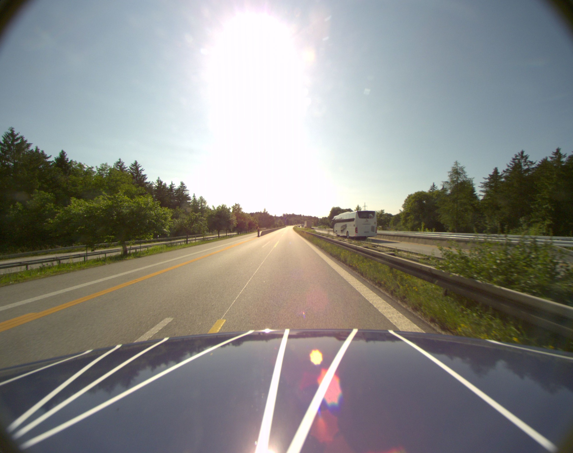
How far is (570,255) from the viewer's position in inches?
332

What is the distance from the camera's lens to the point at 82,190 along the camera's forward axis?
36.0 m

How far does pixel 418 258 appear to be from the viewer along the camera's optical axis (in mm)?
11258

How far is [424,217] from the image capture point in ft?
219

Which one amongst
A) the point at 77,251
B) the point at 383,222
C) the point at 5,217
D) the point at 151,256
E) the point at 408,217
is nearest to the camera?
the point at 151,256

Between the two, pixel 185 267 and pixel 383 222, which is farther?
pixel 383 222

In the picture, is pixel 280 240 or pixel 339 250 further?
pixel 280 240

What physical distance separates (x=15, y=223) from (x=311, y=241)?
38.5 m

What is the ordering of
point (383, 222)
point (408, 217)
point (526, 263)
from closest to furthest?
point (526, 263)
point (383, 222)
point (408, 217)

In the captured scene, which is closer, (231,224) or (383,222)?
(383,222)

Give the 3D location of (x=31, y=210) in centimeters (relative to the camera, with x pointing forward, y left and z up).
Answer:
(2713, 3451, 249)

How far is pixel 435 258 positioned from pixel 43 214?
43.6 metres

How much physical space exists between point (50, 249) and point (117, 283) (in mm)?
31959

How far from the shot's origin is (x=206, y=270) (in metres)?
7.88

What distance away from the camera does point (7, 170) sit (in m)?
30.7

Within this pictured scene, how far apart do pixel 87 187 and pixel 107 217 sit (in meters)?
38.2

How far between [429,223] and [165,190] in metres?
88.3

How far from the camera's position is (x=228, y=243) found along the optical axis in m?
20.6

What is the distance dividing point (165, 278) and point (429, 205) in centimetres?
7884

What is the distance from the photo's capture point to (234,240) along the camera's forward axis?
2434cm

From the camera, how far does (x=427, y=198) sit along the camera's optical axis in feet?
216

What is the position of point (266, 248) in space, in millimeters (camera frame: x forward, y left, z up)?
(15164, 1591, -1504)

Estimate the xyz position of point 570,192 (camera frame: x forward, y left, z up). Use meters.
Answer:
(33.16, -46.58, 6.00)
